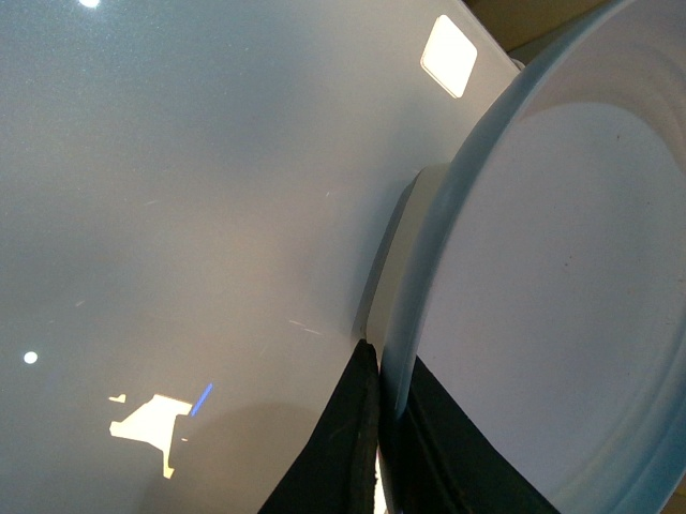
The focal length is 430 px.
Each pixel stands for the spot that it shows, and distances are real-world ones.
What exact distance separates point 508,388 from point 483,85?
1.848 feet

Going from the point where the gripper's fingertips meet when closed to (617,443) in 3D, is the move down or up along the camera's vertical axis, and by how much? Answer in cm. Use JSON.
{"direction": "down", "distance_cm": 5.9}

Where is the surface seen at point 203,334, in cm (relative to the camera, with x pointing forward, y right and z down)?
(39.7, -12.9, 6.7)

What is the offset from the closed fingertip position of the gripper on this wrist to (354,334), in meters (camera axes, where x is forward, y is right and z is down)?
(0.384, 0.005, 0.060)

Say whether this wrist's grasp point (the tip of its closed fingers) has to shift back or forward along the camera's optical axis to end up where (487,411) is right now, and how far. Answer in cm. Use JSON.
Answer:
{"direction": "forward", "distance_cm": 3.8}

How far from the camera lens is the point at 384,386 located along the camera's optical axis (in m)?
0.082

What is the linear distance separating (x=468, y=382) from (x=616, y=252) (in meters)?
0.084

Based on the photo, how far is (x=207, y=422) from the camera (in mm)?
399

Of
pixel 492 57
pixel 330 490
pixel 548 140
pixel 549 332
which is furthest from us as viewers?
pixel 492 57

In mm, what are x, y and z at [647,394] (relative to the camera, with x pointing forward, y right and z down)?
(191, 138, 59)

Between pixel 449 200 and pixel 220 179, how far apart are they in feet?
1.163

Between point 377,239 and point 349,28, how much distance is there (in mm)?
240

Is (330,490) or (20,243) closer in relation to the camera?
(330,490)

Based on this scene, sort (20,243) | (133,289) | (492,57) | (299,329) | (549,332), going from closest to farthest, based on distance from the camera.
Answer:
(549,332) → (20,243) → (133,289) → (299,329) → (492,57)

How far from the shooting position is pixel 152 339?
37.4 cm

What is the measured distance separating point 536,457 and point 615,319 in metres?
0.065

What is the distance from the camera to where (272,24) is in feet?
1.406

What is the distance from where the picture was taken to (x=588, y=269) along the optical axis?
15.6 centimetres

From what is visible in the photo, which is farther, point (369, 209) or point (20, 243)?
point (369, 209)

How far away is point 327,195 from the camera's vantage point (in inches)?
18.33

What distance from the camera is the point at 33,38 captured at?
32.3cm

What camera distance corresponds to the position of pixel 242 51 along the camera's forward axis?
413mm

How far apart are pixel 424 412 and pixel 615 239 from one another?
0.128 meters

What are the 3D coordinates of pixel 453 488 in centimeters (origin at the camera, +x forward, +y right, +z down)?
(6.0, 1.6, 3.2)

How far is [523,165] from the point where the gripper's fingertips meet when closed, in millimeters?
71

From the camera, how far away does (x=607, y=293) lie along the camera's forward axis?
166 mm
